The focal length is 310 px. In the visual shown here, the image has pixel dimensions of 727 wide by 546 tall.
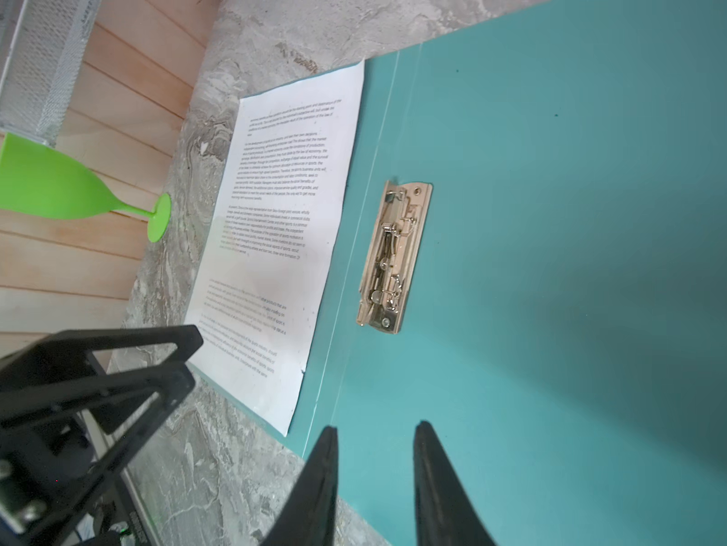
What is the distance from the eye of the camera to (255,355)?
0.932 feet

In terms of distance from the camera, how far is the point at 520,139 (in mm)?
176

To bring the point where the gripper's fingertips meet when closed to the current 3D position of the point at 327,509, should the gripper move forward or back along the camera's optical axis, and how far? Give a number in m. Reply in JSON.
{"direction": "back", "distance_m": 0.024}

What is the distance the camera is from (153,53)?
1.641 ft

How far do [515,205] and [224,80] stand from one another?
0.44m

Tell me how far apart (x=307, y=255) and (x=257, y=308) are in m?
0.08

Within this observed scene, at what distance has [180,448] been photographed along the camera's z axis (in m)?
0.33

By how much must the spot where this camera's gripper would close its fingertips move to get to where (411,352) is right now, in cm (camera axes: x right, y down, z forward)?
(3.0, -0.2, 9.9)

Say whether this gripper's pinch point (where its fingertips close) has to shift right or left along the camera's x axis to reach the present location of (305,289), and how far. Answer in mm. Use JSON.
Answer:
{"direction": "left", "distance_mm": 50}

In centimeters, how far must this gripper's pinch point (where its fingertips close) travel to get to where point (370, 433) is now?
11.7

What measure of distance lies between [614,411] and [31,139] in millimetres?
550

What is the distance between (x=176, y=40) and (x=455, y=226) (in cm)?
60.6

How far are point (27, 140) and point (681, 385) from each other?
1.879ft

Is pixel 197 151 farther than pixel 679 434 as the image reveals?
Yes

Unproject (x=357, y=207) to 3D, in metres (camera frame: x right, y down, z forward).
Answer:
(-0.005, -0.049, 0.241)

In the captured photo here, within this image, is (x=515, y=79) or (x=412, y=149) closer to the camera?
(x=515, y=79)

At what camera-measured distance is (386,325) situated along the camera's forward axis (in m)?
0.21

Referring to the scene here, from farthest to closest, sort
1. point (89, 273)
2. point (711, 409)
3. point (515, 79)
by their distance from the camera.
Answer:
point (89, 273), point (515, 79), point (711, 409)

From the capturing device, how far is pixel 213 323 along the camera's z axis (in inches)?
13.10

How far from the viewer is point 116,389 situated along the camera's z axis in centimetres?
13.9

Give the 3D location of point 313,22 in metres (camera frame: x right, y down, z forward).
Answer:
(-0.053, -0.252, 0.325)

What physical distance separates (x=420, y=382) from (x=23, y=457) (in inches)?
7.15

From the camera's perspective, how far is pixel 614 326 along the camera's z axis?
5.40 inches

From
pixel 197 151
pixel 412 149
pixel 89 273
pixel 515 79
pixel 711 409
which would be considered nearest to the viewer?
pixel 711 409

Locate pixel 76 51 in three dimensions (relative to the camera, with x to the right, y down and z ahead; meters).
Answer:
(-0.344, -0.250, 0.367)

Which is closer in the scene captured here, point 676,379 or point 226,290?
point 676,379

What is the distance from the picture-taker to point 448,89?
0.21 m
